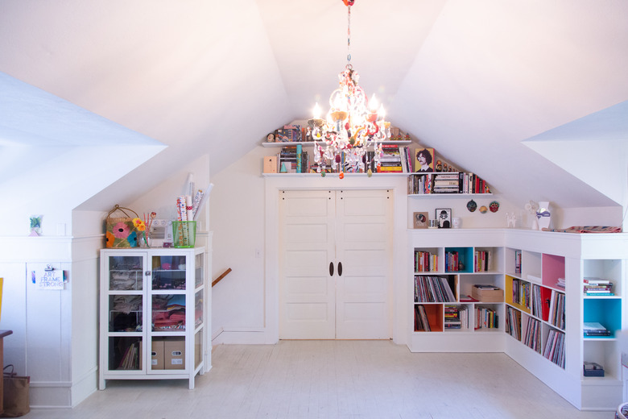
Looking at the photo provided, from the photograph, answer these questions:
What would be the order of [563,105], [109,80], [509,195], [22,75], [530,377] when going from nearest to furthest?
1. [22,75]
2. [109,80]
3. [563,105]
4. [530,377]
5. [509,195]

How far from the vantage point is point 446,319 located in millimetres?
4535

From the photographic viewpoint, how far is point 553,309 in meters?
3.53

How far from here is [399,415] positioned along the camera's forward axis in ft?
10.0

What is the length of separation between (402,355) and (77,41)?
412 cm

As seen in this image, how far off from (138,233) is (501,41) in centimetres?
327

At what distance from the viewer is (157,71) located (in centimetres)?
208

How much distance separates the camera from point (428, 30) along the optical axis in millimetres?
2576

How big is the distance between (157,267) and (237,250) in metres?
1.41

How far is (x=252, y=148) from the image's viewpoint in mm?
4836

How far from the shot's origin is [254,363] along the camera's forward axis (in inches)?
163

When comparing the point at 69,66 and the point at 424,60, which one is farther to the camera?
the point at 424,60

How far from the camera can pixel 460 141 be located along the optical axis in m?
3.90

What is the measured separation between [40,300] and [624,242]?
469 cm

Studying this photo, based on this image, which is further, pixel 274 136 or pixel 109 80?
pixel 274 136

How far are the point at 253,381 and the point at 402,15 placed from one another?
3.31 meters

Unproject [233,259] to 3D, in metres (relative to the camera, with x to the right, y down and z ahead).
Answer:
(-1.00, 0.63, 4.85)

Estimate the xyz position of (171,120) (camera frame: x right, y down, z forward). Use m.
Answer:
(-1.00, -0.62, 2.72)

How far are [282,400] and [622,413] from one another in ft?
7.88

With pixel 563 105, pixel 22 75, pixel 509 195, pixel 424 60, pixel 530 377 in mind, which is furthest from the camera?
pixel 509 195

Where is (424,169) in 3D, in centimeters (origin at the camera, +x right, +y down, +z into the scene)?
(133, -48, 465)

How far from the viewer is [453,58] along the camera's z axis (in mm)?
2670

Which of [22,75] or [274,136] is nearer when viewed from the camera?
[22,75]
